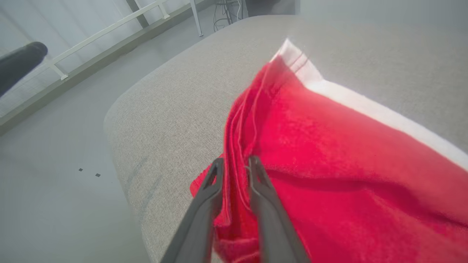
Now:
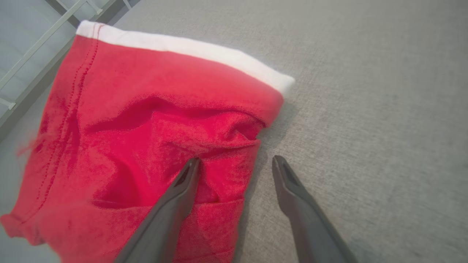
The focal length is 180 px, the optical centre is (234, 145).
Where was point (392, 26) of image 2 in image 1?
out of view
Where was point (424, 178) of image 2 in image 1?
out of view
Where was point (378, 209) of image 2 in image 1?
out of view
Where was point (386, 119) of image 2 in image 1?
out of view
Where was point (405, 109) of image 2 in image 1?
out of view
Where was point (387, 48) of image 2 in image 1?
out of view
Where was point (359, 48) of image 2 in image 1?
out of view
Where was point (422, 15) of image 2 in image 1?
out of view
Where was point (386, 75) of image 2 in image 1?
out of view
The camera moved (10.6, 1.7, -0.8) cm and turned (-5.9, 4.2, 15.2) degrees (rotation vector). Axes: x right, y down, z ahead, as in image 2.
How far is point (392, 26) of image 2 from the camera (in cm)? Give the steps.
In image 1: out of view, so can't triangulate
Estimated depth ≈ 13.4 cm
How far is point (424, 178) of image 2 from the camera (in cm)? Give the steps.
In image 1: out of view, so can't triangulate
Estimated depth ≈ 8.8 cm
